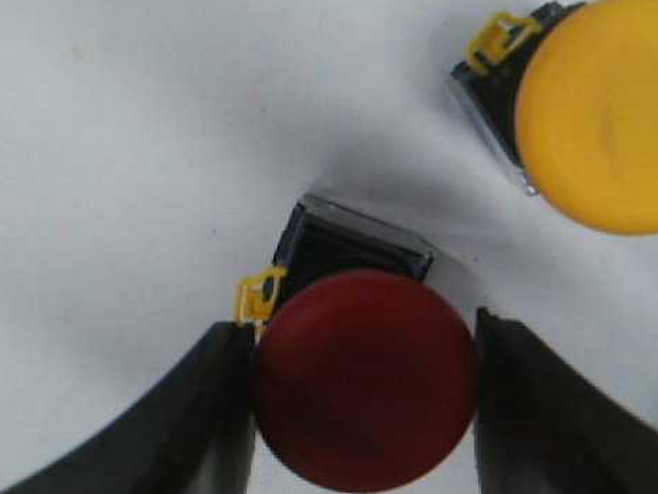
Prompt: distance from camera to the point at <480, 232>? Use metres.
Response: approx. 0.184 m

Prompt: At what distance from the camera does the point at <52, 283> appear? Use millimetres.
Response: approx. 190 mm

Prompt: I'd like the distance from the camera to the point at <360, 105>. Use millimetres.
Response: approx. 177 mm

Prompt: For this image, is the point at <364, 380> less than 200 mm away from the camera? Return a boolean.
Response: true

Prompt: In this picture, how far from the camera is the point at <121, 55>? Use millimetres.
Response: approx. 175 mm

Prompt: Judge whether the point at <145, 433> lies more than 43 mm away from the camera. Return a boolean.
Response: true

